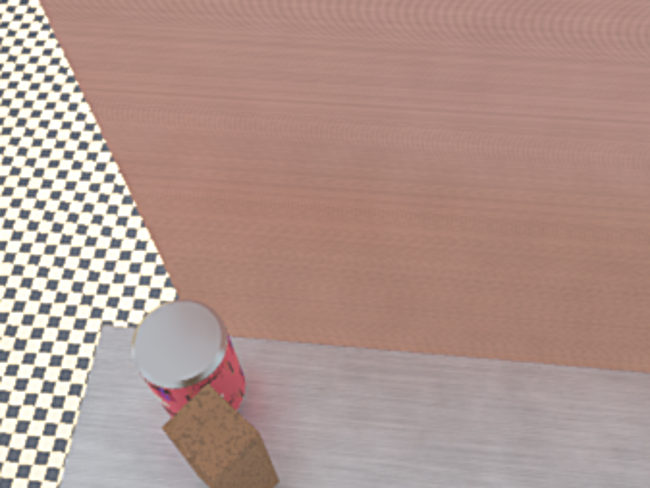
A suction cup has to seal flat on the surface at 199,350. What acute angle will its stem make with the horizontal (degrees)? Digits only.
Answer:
90
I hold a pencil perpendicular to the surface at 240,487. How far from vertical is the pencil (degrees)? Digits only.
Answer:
90
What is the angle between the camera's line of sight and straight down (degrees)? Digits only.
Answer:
30
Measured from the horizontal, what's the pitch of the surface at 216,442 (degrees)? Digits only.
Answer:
0
